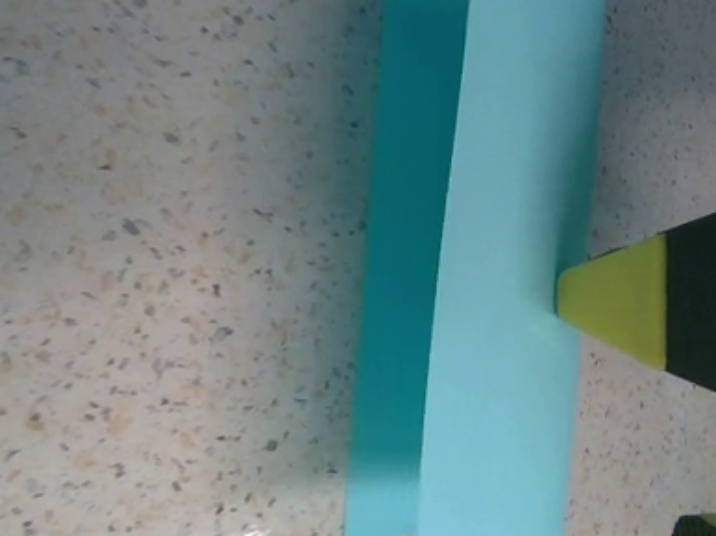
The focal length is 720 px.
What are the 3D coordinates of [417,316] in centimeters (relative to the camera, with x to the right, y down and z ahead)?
(2.0, 1.7, 24.5)

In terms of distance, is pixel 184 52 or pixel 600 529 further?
pixel 600 529

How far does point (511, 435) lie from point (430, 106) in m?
0.11

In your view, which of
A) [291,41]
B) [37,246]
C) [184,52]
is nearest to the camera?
[37,246]

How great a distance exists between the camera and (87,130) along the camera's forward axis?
6.78 inches

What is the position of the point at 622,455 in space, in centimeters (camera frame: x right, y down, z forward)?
(11.8, 8.4, 32.8)

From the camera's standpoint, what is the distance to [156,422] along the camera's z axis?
0.599ft

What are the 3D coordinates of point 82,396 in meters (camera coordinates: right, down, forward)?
(-0.067, 0.031, 0.170)

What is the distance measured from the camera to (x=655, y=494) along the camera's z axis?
347 mm

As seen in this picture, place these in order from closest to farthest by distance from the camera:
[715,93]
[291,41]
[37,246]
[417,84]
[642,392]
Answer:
[37,246], [291,41], [417,84], [642,392], [715,93]

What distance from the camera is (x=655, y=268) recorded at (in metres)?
0.19

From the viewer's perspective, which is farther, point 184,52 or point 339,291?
point 339,291

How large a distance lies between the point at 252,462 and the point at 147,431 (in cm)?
3.4

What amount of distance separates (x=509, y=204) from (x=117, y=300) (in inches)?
4.20

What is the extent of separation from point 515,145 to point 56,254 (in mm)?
124

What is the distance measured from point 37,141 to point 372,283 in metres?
0.11

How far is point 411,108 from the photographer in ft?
0.80

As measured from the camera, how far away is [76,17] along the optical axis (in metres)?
0.17

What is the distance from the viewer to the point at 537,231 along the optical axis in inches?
8.30

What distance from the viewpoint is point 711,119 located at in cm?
38.8

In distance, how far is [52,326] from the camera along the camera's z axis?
166 millimetres

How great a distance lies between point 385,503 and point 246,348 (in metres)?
0.07

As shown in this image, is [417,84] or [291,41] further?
[417,84]
